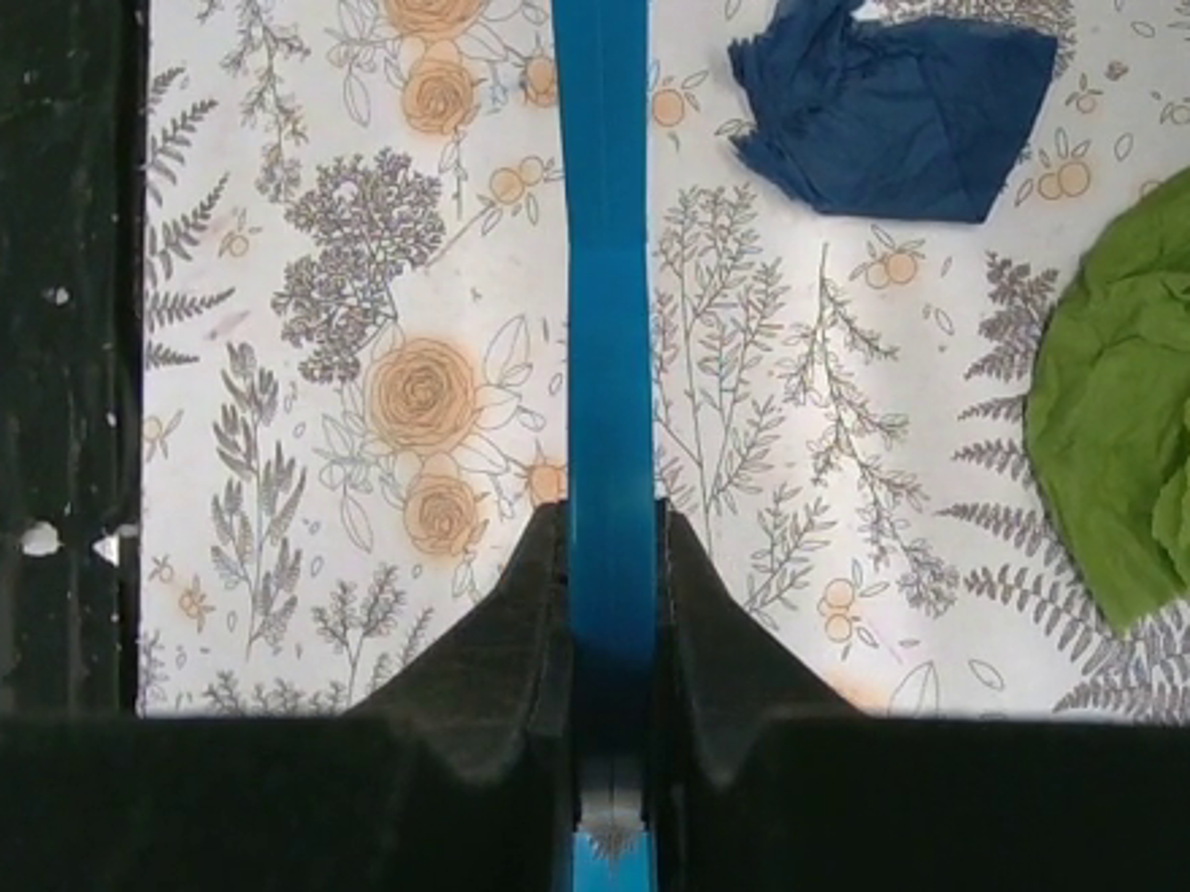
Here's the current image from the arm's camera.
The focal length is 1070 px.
> Is this statement true or false: the green paper scrap at pixel (1169, 385) is not to the left of the navy scrap at pixel (888, 114)?
Options: false | true
true
> If you average the pixel positions of the green paper scrap at pixel (1169, 385) and the navy scrap at pixel (888, 114), is the result to the right or left of the navy scrap at pixel (888, 114)?
Options: right | left
right
